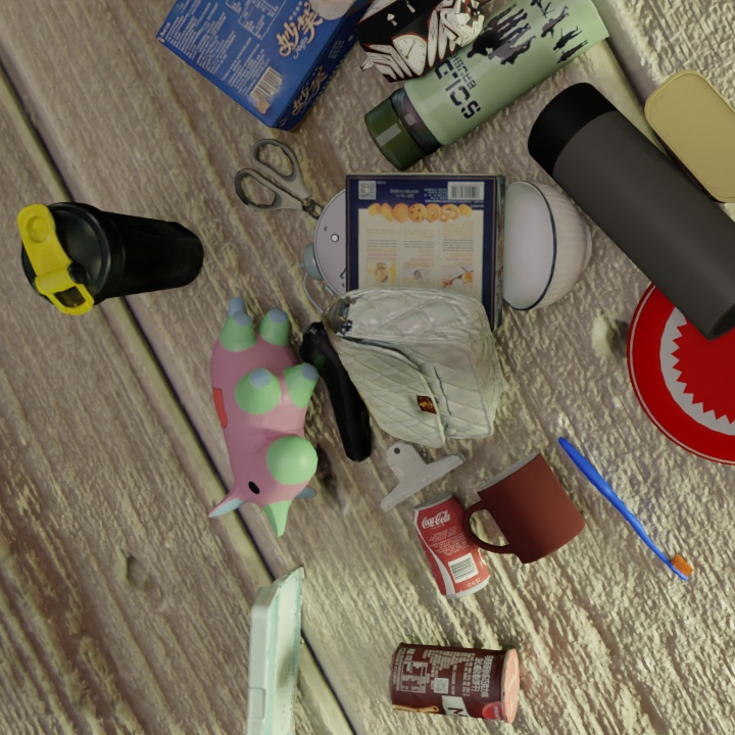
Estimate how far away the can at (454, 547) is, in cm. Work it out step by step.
Edge pixels: (431, 501), (468, 595)
Physical size across the view ≈ 10.2 cm
Apparent size = √((468 − 431)² + (595 − 501)²) = 101 px
Focal length ≈ 940 px
Depth = focal length × physical size ÷ apparent size = 940 × 10.2 ÷ 101 = 94.9 cm
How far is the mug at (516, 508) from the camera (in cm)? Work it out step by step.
Edge pixels: (473, 544), (564, 487)
Physical size across the view ≈ 10.4 cm
Apparent size = √((564 − 473)² + (544 − 487)²) = 107 px
Depth = focal length × physical size ÷ apparent size = 940 × 10.4 ÷ 107 = 91.4 cm
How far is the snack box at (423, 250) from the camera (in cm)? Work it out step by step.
Edge pixels: (346, 250), (501, 250)
Physical size across the view ≈ 14.3 cm
Apparent size = 501 − 346 = 155 px
Depth = focal length × physical size ÷ apparent size = 940 × 14.3 ÷ 155 = 86.7 cm
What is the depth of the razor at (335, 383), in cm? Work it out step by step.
Edge pixels: (308, 327), (368, 457)
Physical size across the view ≈ 14.7 cm
Apparent size = √((368 − 308)² + (457 − 327)²) = 143 px
Depth = focal length × physical size ÷ apparent size = 940 × 14.7 ÷ 143 = 96.6 cm
